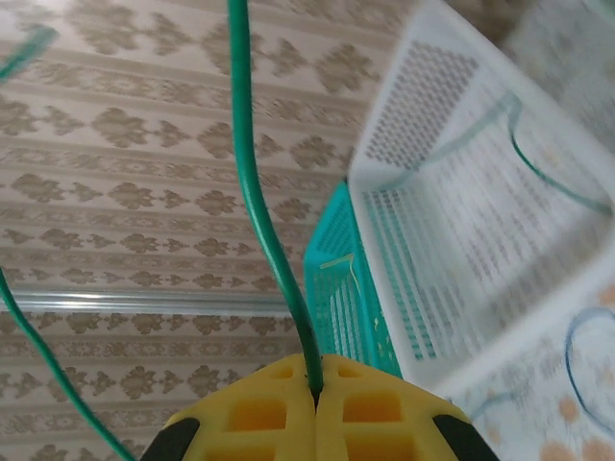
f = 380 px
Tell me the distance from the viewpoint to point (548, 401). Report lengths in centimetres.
33.2 cm or so.
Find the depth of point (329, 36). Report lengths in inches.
Its depth is about 16.8 in.
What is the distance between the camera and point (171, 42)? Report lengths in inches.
Estimated at 16.4 in.
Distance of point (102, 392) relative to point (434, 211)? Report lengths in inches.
Around 29.2 in, point to point.
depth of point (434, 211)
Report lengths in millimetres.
Depth: 513 mm.
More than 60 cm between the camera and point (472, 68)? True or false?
False
